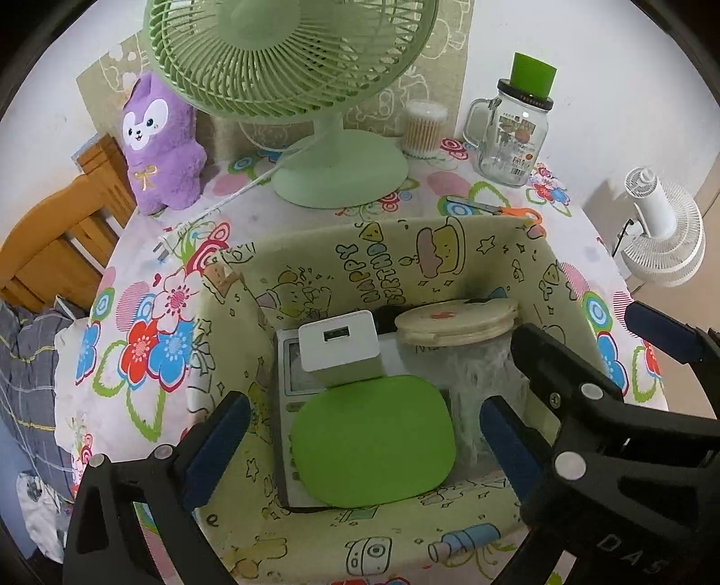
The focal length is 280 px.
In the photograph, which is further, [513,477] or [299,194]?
[299,194]

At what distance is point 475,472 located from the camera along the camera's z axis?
14.1cm

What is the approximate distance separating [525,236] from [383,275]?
9.5 cm

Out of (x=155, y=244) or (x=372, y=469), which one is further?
(x=155, y=244)

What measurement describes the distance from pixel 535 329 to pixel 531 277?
0.077m

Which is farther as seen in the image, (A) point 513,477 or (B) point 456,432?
(B) point 456,432

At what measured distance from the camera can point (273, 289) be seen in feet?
0.529

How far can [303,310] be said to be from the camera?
184 mm

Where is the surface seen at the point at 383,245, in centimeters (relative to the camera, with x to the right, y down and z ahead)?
(1.1, -3.8, 14.7)

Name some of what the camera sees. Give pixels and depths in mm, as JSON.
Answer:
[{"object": "white charger", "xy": [340, 349], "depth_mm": 133}, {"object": "purple plush toy", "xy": [160, 144], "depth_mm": 223}, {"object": "cream lid", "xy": [457, 321], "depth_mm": 139}, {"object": "storage box", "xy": [455, 243], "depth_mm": 152}]

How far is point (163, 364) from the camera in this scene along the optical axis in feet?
0.671

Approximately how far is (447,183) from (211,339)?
0.315 metres

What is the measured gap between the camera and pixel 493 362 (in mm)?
147

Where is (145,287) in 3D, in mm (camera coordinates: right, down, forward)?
(-252, -32, 245)

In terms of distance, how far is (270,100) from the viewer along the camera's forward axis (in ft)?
0.487

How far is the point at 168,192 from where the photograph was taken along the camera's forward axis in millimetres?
275

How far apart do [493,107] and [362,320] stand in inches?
12.46

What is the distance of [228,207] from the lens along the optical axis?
0.297 m
